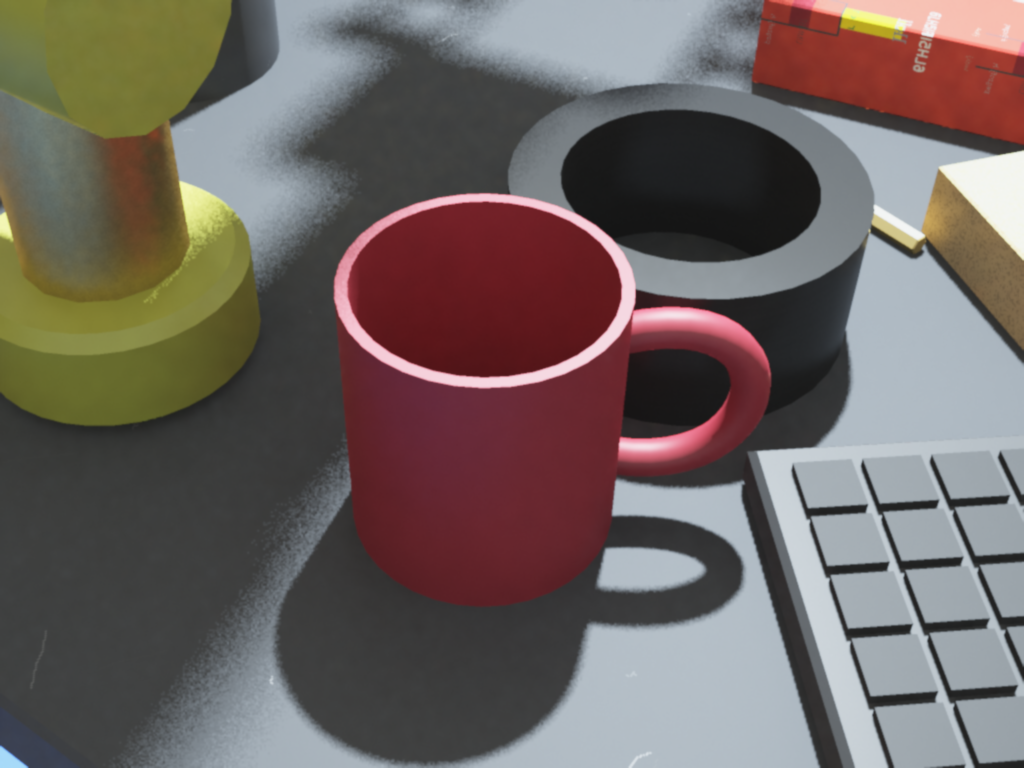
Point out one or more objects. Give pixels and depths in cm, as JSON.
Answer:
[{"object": "mug", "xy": [512, 445], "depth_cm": 31.8}]

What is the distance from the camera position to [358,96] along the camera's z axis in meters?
0.53

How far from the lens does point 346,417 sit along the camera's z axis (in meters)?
0.35

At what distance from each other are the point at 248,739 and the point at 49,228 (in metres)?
0.14

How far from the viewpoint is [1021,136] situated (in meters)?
0.51

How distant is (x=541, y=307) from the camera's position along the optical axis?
1.223 ft

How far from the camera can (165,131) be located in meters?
0.38

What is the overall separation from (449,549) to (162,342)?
0.10m

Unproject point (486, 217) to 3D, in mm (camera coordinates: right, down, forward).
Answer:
(-6, -42, 357)

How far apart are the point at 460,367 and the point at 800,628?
117mm

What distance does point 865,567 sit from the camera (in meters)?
0.35

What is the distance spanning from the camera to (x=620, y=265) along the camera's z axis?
1.101 ft

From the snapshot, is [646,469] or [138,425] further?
[138,425]

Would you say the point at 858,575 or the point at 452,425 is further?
the point at 858,575

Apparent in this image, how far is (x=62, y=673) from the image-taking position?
1.119 feet

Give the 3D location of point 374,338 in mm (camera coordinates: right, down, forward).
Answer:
(-35, -12, 362)

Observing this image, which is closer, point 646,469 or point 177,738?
point 177,738

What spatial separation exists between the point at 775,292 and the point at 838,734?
11.9cm
